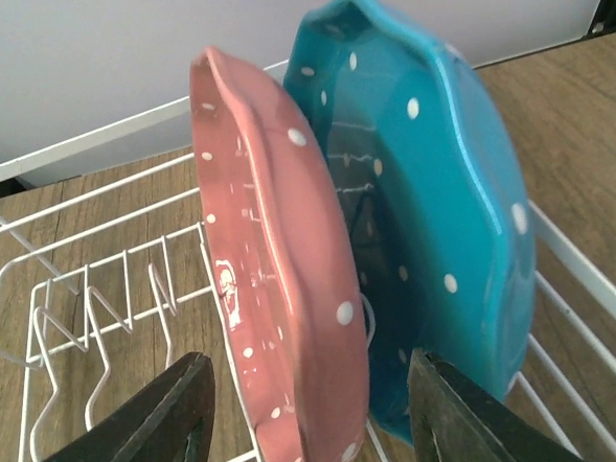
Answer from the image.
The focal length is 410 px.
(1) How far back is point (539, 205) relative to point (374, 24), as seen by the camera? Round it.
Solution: 17 cm.
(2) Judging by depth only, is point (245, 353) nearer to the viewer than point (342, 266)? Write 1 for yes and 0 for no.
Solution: 0
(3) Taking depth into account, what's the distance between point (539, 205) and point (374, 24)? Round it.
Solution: 24 cm.
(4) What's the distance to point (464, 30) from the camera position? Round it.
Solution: 46 cm.
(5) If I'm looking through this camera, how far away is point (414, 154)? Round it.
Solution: 14 cm.
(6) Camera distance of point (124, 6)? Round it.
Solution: 36 cm.
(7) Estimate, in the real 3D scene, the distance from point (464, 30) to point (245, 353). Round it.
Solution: 43 cm.
